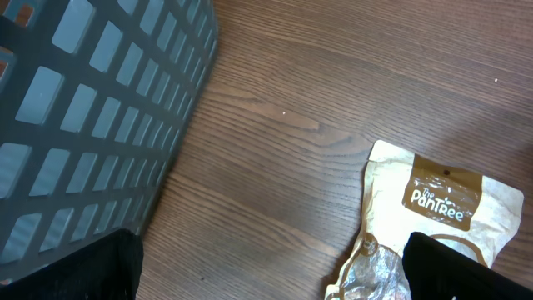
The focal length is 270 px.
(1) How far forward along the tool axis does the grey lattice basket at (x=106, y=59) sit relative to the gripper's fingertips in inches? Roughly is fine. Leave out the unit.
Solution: 3
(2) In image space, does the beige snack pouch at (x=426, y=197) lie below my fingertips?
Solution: no
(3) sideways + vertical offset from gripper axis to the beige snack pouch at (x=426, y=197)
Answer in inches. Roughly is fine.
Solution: right by 6, down by 4
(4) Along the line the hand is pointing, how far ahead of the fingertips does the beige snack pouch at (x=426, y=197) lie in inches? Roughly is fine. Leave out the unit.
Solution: 6
